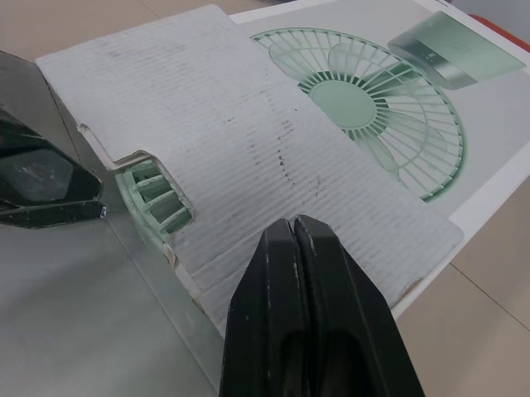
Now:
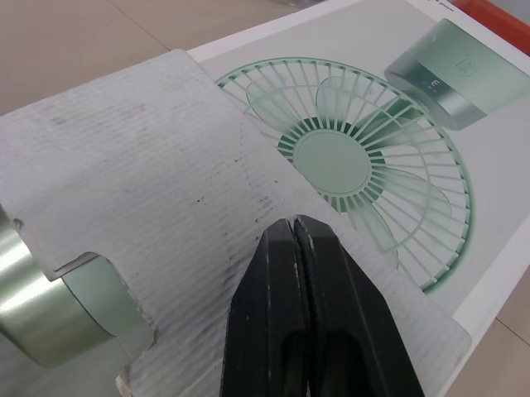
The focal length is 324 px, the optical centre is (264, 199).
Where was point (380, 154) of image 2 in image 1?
[384, 101]
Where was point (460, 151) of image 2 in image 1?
[455, 105]
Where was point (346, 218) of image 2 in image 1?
[354, 144]
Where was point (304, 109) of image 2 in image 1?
[318, 65]
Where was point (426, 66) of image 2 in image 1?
[424, 43]
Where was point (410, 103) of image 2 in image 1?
[410, 67]
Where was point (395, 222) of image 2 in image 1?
[397, 150]
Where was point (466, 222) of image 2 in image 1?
[459, 155]
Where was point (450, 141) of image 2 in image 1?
[445, 96]
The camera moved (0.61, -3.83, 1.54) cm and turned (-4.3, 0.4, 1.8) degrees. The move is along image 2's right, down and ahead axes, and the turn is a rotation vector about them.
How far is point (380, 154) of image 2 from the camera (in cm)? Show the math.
Match in image 1: (384, 101)
Lens distortion: small
Without the rotation = (384, 101) rotated by (4.3, -0.4, -1.8) degrees = (381, 70)
Parallax in y = 70 - 154 = -84 px
Pixels from centre = 70 - 199 = -129 px
Depth = (focal length * move down - pixels from centre * move ahead) / parallax = (324 * (-3.83) - (-129) * 1.54) / (-84) = (-1240.92 - (-198.66)) / (-84) = -1042.26 / (-84) = 12.4 cm
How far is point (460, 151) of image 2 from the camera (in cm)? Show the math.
Match in image 1: (455, 105)
Lens distortion: small
Without the rotation = (455, 105) rotated by (4.3, -0.4, -1.8) degrees = (453, 72)
Parallax in y = 72 - 151 = -79 px
Pixels from centre = 72 - 199 = -127 px
Depth = (focal length * move down - pixels from centre * move ahead) / parallax = (324 * (-3.83) - (-127) * 1.54) / (-79) = (-1240.92 - (-195.58)) / (-79) = -1045.34 / (-79) = 13.2 cm
